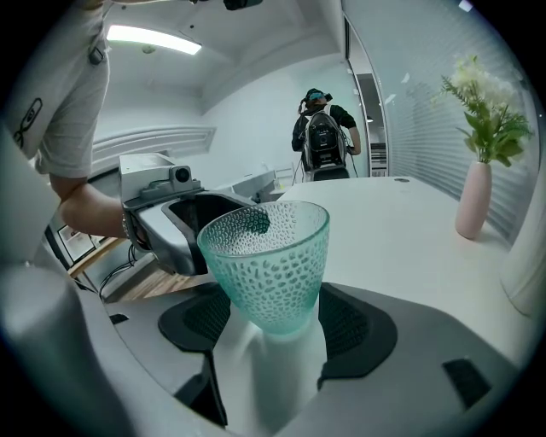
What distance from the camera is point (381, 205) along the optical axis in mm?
281

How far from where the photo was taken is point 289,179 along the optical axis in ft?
7.574

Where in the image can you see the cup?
[266,265]

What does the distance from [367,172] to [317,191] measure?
186.1 cm

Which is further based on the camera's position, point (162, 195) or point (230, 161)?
point (230, 161)

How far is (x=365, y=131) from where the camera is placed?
142.4 cm

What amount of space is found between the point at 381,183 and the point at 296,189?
0.375 m

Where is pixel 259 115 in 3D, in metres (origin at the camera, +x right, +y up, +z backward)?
(-0.238, 1.856, -1.931)

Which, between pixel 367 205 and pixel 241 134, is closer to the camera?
pixel 367 205

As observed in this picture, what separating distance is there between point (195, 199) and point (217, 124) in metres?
3.186

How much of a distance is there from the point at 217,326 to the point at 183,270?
47 mm

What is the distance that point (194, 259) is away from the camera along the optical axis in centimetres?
6.4

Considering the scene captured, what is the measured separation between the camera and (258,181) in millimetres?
1903

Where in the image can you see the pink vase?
[472,201]

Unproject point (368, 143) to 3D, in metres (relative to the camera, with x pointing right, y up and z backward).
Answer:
(1.402, 1.124, -1.489)

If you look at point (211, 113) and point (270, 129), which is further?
point (211, 113)

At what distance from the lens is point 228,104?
6.634ft

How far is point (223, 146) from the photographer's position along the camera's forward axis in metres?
2.512

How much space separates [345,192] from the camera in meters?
0.422
